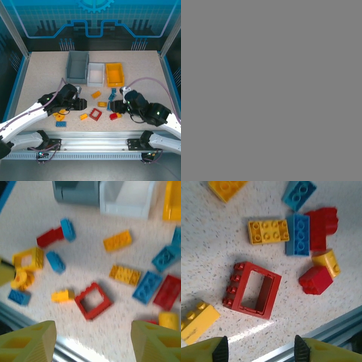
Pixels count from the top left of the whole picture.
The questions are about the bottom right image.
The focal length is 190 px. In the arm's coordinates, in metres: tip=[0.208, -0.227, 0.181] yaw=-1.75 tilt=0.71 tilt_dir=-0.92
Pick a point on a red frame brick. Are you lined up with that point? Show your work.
Red frame brick: pixel (271, 296)
Going straight down, the gripper lands at: (200, 310)
Gap right in the picture ≈ 0.093 m
Gap up in the picture ≈ 0.013 m
Picture right, in the arm's axes = (cos(yaw), sin(yaw)) = (cos(-1.75), sin(-1.75)) = (-0.178, -0.984)
Picture up, in the arm's axes = (-sin(yaw), cos(yaw)) = (0.984, -0.178)
Move = gap right × picture right + gap up × picture up = 0.093 × (-0.178, -0.984) + 0.013 × (0.984, -0.178) = (-0.004, -0.094) m
Target = tip + move = (0.208, -0.227) + (-0.004, -0.094) = (0.204, -0.321) m
Distance to move = √((-0.004)² + (-0.094)²) = 0.094 m
Lined up (within 0.02 m)? 0.094 ≥ 0.02, so no
